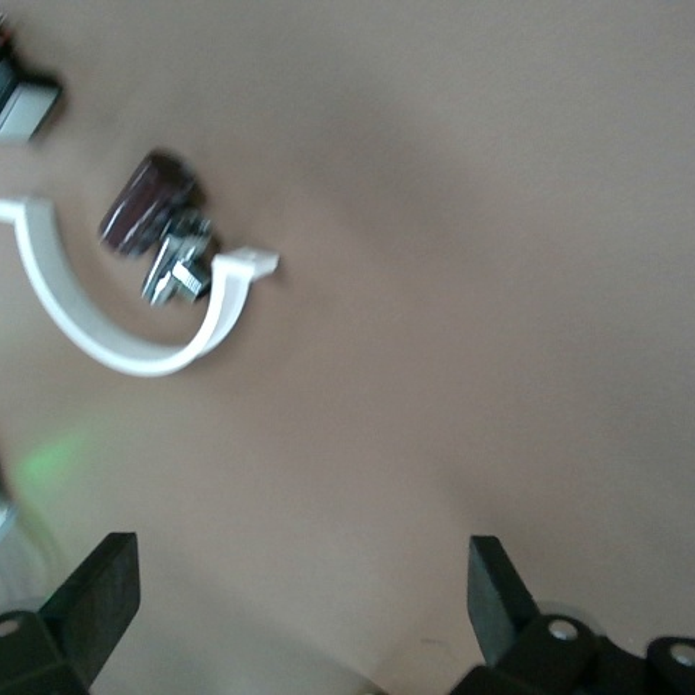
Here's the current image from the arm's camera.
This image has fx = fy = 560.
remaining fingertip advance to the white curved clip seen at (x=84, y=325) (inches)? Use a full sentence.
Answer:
In the pointing direction, the distance still to close between the jaws and the white curved clip seen at (x=84, y=325) is 8.4 in.
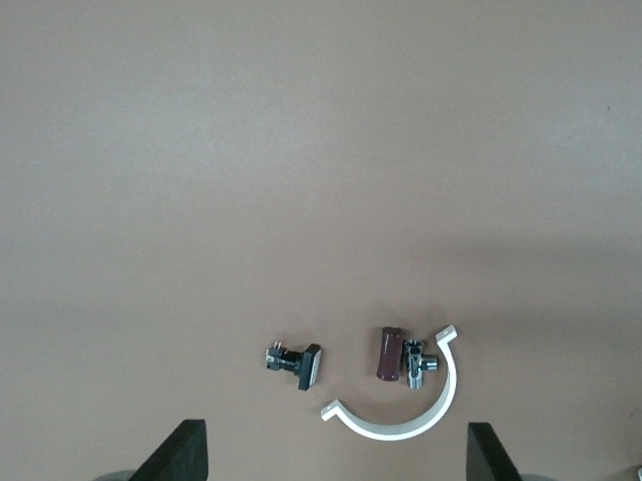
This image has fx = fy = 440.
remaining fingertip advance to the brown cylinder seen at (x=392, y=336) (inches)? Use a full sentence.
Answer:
In the pointing direction, the distance still to close between the jaws and the brown cylinder seen at (x=392, y=336) is 14.2 in.
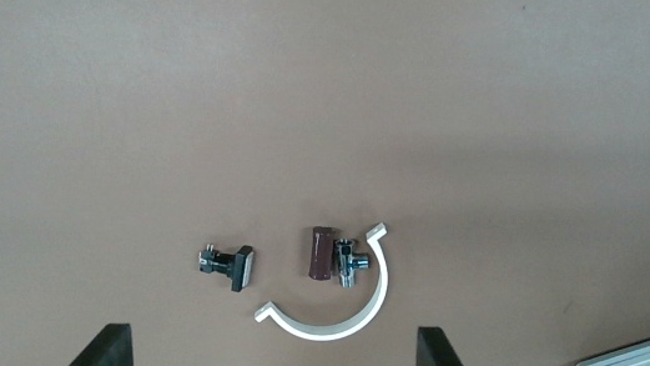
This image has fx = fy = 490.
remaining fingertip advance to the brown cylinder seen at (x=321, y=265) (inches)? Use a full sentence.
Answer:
In the pointing direction, the distance still to close between the jaws and the brown cylinder seen at (x=321, y=265) is 16.4 in.
